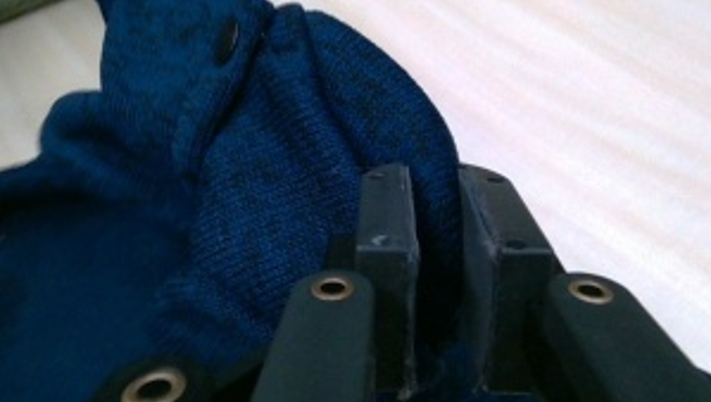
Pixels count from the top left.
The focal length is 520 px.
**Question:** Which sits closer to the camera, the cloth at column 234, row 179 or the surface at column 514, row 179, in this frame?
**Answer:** cloth at column 234, row 179

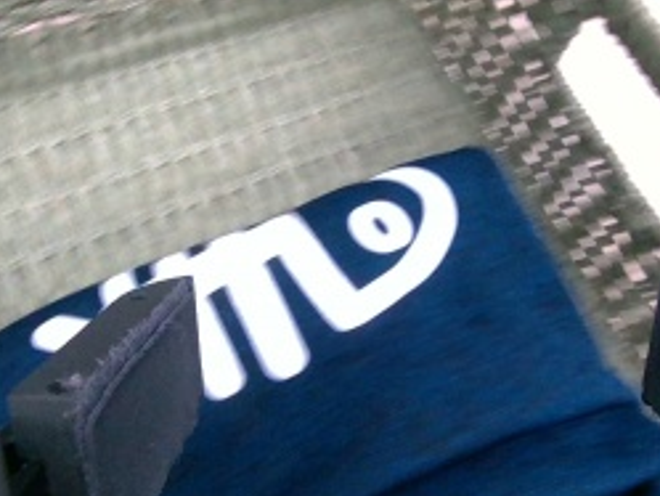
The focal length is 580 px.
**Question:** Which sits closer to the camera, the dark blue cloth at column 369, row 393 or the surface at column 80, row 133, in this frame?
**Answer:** dark blue cloth at column 369, row 393

